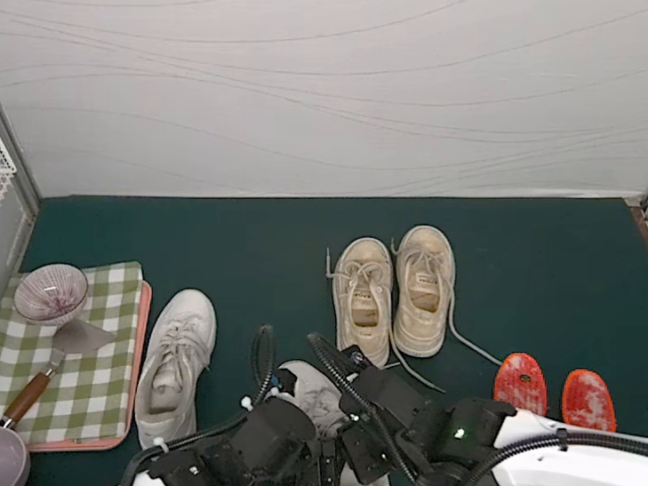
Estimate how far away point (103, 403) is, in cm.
96.1
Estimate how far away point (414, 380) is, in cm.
100.1
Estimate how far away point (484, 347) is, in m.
1.034
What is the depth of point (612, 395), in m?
0.972
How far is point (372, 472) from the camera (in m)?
0.739
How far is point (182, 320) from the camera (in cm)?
98.4
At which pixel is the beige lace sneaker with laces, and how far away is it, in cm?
(426, 270), 105.2 cm
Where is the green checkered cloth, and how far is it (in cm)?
(91, 398), 96.6 cm
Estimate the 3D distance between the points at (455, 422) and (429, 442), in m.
0.033
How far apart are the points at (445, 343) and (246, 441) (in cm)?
48.6
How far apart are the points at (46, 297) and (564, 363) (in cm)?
84.0
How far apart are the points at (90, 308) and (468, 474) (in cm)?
73.0
